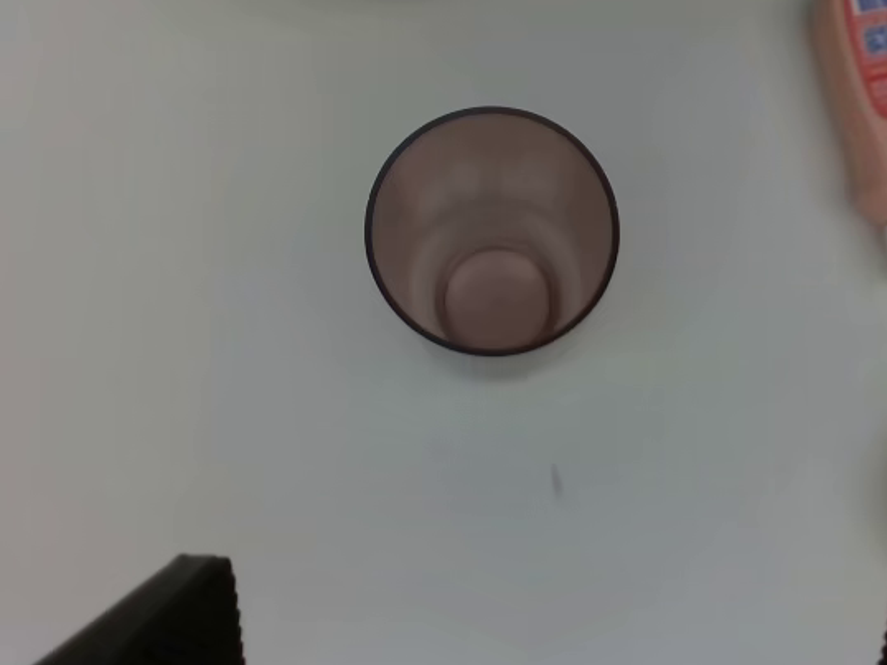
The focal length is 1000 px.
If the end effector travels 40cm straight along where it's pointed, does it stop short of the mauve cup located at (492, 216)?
no
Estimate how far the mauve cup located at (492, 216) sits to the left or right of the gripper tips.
The side-to-side move that centers the gripper on the mauve cup located at (492, 216) is 1.7cm to the left.
